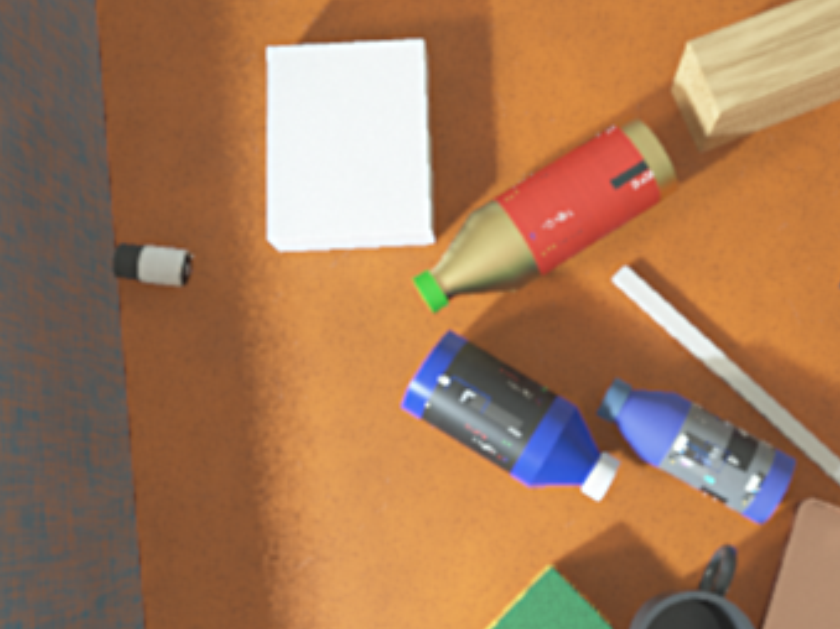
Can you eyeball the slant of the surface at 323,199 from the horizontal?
approx. 0 deg
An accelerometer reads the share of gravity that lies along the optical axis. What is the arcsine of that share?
approx. 80 deg
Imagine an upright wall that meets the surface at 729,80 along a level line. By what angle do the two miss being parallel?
approx. 90 deg
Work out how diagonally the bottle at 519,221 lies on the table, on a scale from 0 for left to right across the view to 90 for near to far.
approx. 32 deg
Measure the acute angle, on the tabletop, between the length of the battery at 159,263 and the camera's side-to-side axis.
approx. 8 deg
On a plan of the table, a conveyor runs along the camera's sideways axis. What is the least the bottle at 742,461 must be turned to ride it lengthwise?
approx. 30 deg
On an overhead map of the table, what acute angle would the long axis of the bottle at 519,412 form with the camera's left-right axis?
approx. 32 deg
